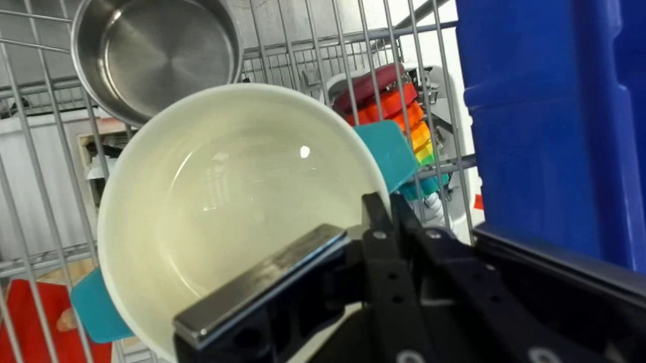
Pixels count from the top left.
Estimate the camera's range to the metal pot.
Roughly 24.6 centimetres
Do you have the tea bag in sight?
Nope
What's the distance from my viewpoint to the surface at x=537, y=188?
Roughly 24.8 centimetres
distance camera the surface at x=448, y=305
Roughly 9.7 centimetres
